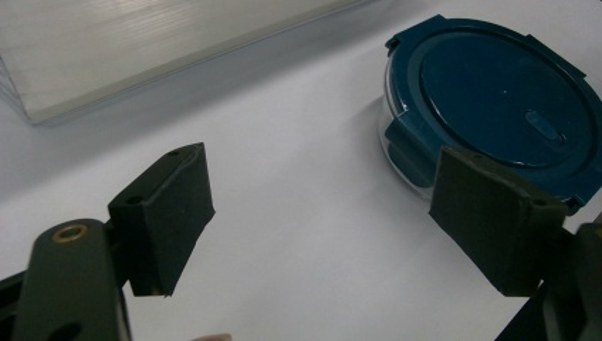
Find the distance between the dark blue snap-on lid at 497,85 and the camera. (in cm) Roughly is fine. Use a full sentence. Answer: From the viewpoint of this photo, the dark blue snap-on lid at 497,85 is 20 centimetres away.
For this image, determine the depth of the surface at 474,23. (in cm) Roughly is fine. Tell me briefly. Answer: The depth of the surface at 474,23 is 23 centimetres.
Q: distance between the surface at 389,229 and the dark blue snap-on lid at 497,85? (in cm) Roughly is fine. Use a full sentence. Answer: Measured point to point, the surface at 389,229 and the dark blue snap-on lid at 497,85 are 12 centimetres apart.
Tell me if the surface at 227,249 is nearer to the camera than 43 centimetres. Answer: yes
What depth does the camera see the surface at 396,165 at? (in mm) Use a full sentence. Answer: Looking through the camera, the surface at 396,165 is about 199 millimetres away.
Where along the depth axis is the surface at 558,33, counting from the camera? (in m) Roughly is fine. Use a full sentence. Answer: From the lens, the surface at 558,33 is about 0.36 metres away.
